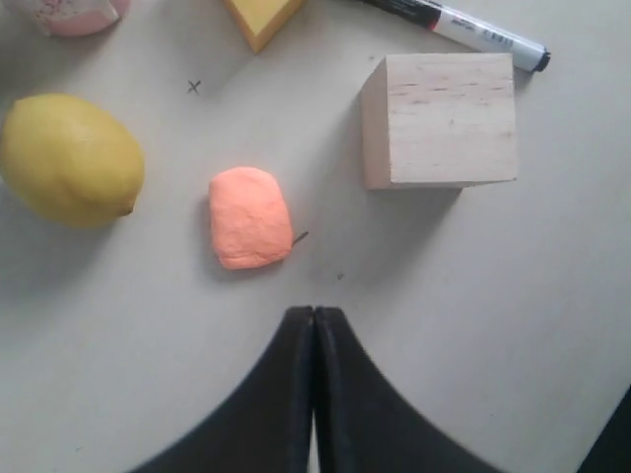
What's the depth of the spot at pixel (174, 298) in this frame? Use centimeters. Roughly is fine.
27 cm
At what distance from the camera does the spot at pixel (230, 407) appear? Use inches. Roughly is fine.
3 in
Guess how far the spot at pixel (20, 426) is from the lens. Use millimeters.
262 mm
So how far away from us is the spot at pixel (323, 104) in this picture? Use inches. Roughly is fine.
11 in
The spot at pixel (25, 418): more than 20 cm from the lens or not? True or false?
true
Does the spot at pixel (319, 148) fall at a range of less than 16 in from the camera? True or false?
true
